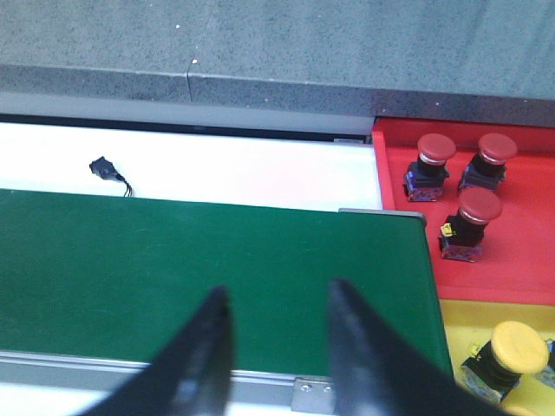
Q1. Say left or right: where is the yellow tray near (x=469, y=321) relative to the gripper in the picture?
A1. right

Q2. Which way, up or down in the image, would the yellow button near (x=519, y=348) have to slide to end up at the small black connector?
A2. up

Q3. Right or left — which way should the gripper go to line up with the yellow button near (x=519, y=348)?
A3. right

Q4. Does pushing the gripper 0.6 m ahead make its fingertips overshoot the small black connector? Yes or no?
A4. yes

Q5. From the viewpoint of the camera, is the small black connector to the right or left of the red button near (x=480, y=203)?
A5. left

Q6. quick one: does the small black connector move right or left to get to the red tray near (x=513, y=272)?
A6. right

